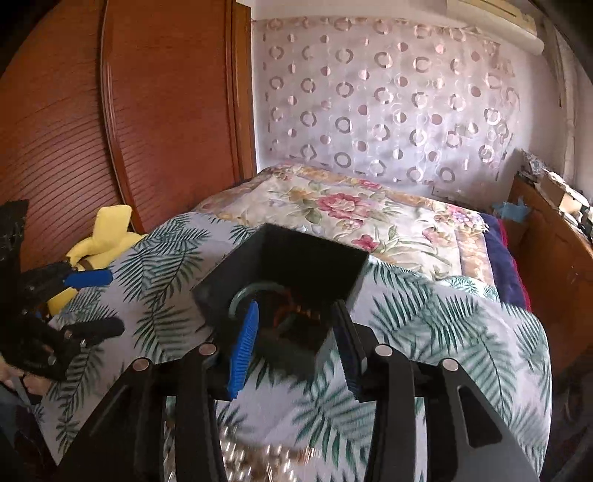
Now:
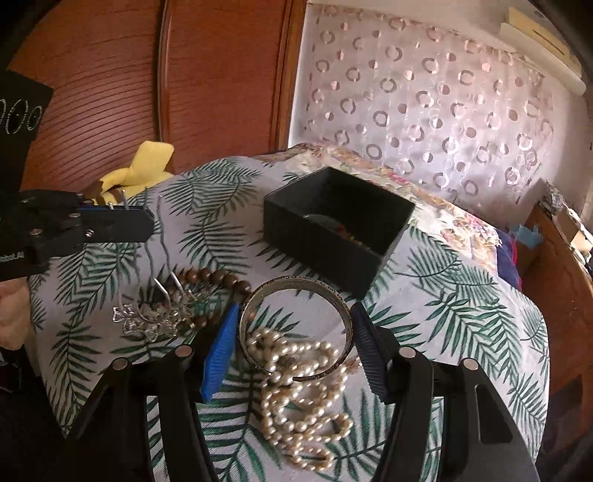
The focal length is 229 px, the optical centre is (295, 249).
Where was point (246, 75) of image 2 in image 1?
[196, 110]
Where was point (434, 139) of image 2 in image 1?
[400, 134]
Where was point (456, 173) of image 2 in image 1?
[429, 164]
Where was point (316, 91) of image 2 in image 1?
[274, 110]
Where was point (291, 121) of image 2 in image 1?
[255, 145]
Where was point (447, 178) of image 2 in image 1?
[421, 170]
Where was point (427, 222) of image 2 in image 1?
[408, 226]
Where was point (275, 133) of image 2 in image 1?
[238, 163]
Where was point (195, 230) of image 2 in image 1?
[146, 318]
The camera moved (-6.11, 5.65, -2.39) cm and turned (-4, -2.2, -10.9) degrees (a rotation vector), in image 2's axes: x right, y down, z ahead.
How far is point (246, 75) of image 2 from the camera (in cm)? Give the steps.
In image 1: (196, 110)
Lens distortion: too large to triangulate
Depth: about 85.6 cm
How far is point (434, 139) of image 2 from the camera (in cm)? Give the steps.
In image 1: (400, 134)
Lens distortion: too large to triangulate
Depth: about 146.7 cm
